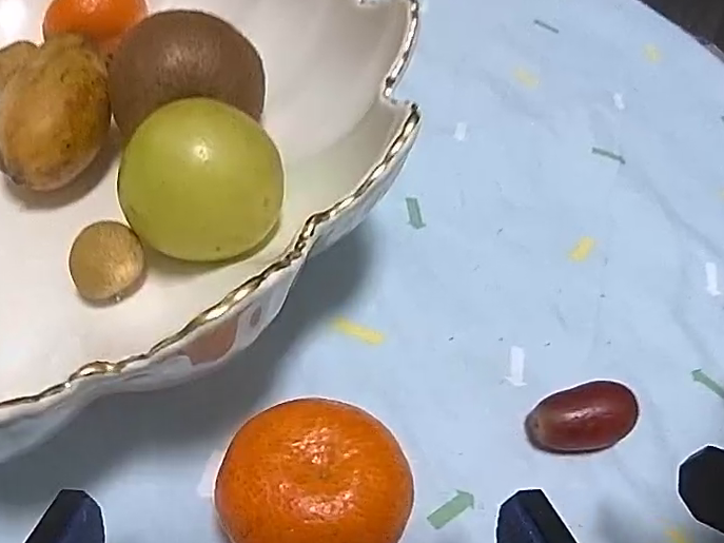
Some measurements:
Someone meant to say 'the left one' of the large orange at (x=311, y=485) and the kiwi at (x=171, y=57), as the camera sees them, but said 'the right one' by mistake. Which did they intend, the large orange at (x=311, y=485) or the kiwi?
the kiwi
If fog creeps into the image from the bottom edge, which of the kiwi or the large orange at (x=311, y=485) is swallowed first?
the large orange
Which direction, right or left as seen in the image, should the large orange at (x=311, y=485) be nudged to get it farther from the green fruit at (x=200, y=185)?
right
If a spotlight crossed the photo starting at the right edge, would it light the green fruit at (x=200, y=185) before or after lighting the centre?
after
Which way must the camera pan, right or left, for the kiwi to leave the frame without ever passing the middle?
right
